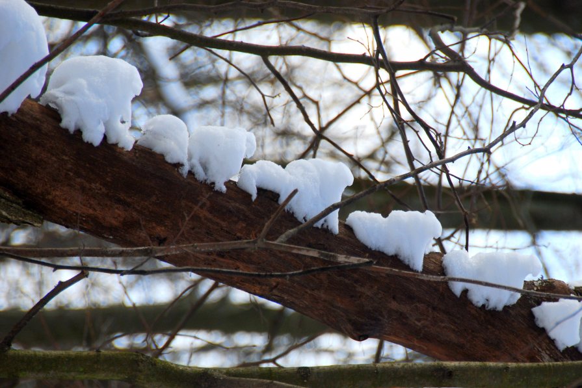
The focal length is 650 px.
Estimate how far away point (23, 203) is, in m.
0.76
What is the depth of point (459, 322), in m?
0.89
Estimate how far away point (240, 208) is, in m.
0.83
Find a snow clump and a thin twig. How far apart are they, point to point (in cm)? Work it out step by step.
Snow clump: pixel (307, 182), depth ≈ 85.8 cm
Thin twig: pixel (307, 117), depth ≈ 113.0 cm
Gap across the image ≈ 11.7 cm
Depth gap = 113.0 - 85.8 = 27.2 cm
Straight-line distance = √(gap across the image² + depth gap²) = √(11.7² + 27.2²) = 29.6 cm
